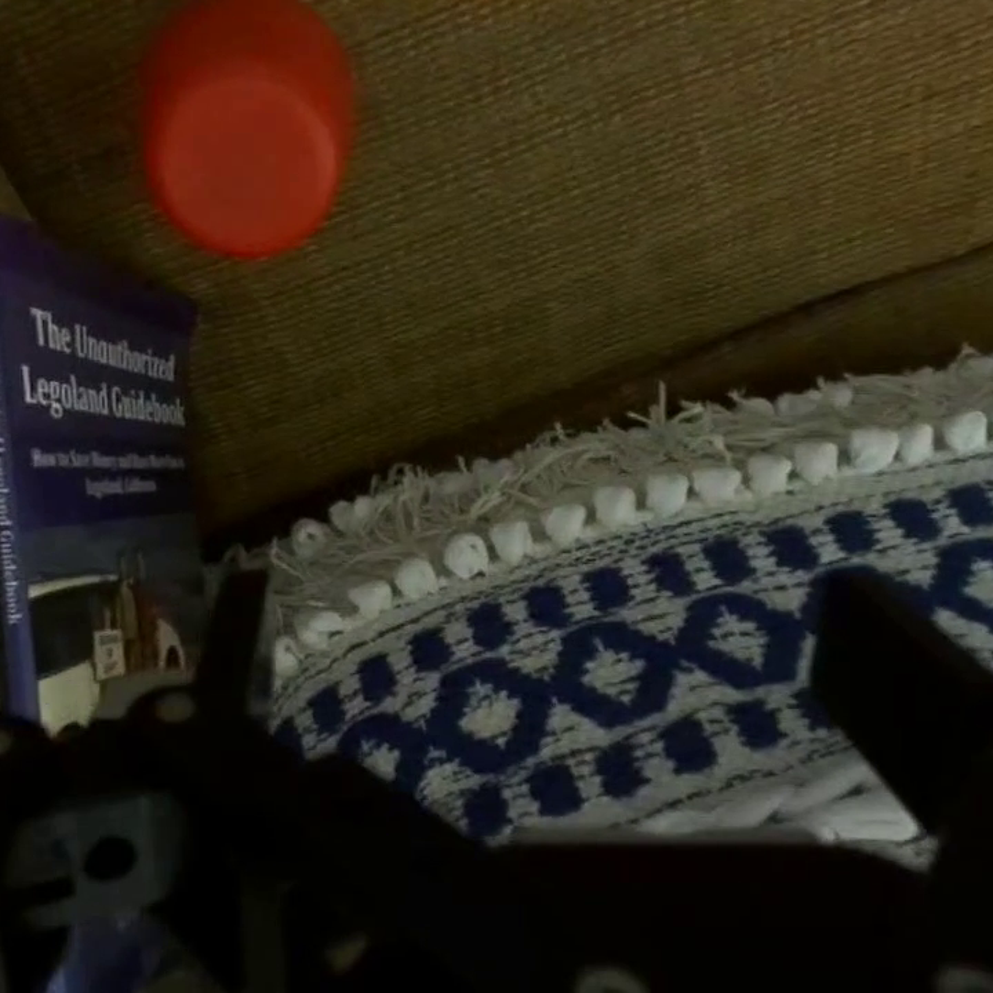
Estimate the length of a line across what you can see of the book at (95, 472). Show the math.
Real span ≈ 13.6 cm
Edge pixels: (76, 257), (115, 695)
Span in the image = √((115 - 76)² + (695 - 257)²) = 440 px
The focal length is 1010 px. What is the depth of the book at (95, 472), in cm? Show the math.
Distance from the camera = focal length · real span / span in the image = 1010 · 13.6 / 440 = 31.2 cm
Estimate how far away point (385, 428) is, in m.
0.44
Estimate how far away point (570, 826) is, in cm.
30.0
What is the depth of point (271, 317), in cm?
40.3
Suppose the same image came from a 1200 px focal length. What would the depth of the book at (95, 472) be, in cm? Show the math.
Distance from the camera = focal length · real span / span in the image = 1200 · 13.6 / 440 = 37.1 cm
